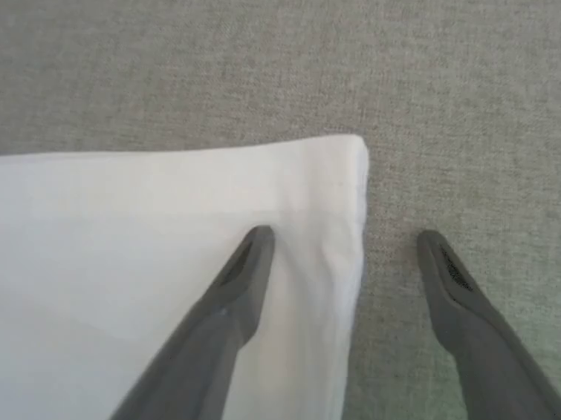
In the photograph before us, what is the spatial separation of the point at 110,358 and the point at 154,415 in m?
0.061

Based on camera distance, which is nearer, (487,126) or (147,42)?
(487,126)

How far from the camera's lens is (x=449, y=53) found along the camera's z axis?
109mm

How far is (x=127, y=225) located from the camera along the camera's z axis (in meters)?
0.118

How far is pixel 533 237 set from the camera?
9.3 cm

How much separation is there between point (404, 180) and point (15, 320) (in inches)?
4.90

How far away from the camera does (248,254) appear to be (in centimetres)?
9.5

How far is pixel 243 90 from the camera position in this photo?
0.119 m

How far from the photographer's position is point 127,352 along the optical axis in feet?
0.364

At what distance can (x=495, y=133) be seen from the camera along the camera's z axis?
0.101 meters

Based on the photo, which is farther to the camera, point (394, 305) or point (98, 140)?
point (98, 140)

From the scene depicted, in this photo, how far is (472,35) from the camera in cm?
10.9

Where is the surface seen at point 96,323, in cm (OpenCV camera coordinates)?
(-5.4, 3.4, 11.5)

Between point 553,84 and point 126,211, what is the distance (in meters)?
0.138

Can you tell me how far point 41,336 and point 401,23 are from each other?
0.149m

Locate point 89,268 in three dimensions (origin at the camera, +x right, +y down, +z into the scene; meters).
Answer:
(-0.057, 0.018, 0.118)

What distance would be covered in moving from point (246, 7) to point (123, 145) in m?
0.062

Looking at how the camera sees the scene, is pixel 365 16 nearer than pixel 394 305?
No

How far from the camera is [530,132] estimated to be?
0.099 m

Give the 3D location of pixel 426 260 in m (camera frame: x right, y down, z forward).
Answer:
(0.036, 0.013, 0.086)

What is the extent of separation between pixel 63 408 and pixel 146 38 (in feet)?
0.381
